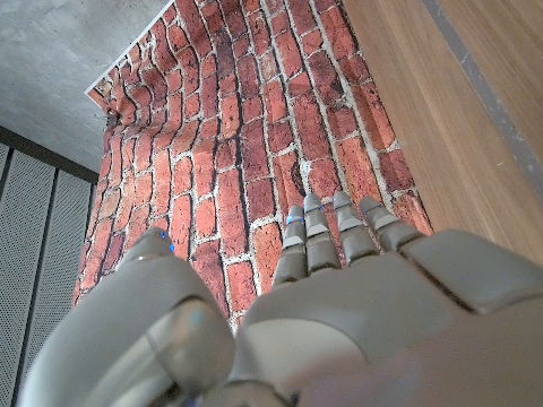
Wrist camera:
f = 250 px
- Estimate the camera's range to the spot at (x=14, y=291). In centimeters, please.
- 111.3cm
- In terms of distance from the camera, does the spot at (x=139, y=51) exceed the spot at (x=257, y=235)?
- yes
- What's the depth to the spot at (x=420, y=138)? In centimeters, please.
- 39.0cm
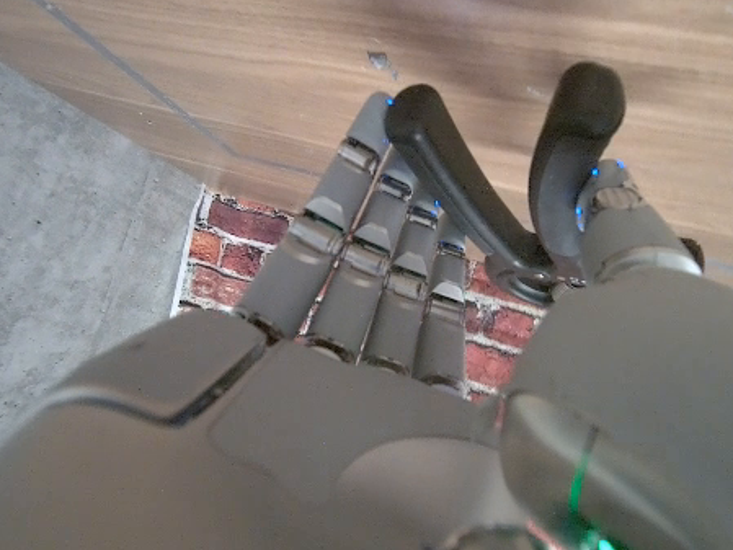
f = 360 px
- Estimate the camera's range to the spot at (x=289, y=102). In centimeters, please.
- 30.9cm
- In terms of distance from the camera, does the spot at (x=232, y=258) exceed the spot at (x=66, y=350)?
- yes
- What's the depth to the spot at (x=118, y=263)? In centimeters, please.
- 64.5cm
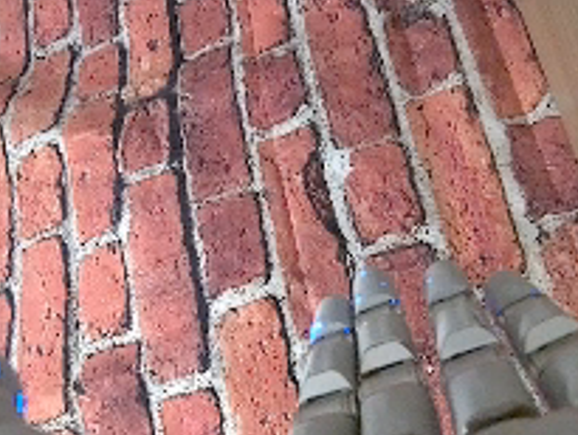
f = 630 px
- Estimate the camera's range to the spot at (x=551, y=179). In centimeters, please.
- 53.7cm
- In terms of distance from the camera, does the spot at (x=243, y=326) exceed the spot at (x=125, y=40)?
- no
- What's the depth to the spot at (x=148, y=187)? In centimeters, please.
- 61.2cm
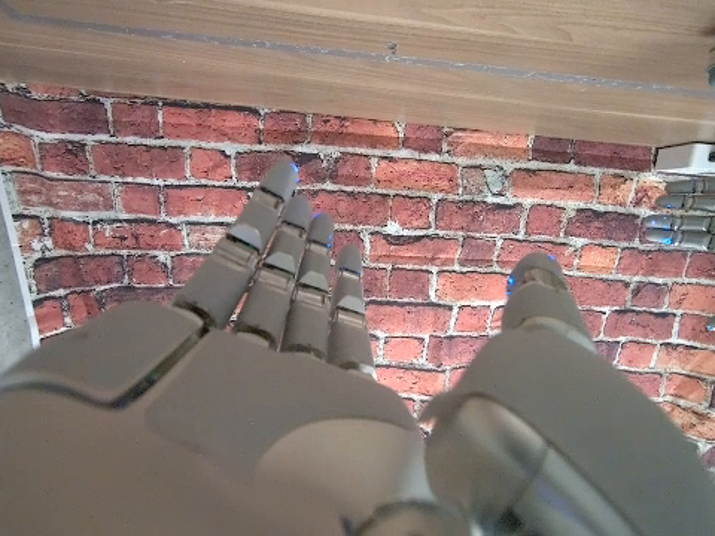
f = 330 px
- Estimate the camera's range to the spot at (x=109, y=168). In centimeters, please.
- 62.9cm
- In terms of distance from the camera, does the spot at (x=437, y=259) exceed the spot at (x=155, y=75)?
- yes
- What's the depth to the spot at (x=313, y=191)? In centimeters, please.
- 66.9cm
